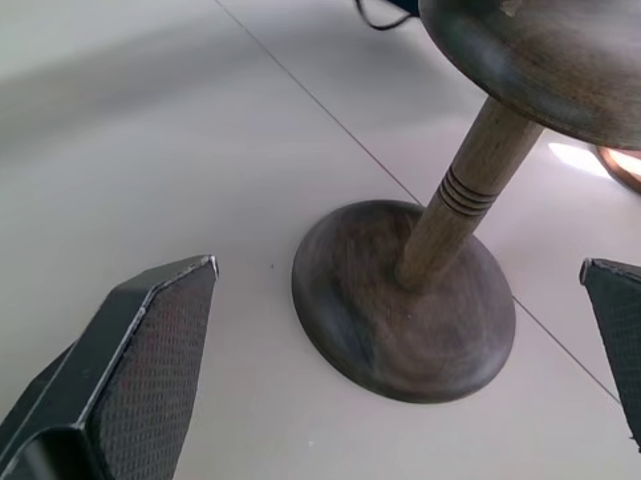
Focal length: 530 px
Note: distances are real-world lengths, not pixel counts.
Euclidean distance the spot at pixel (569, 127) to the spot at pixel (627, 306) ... 4 in
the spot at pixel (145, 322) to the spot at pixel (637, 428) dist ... 3 in
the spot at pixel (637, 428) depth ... 3 in
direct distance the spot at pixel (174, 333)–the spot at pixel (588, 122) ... 6 in
